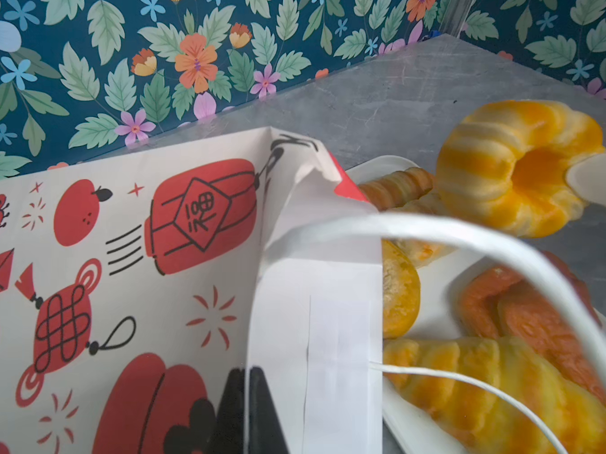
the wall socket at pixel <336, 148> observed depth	Wall socket not found.
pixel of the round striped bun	<511, 166>
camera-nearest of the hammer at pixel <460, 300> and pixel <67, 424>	Not in this picture.
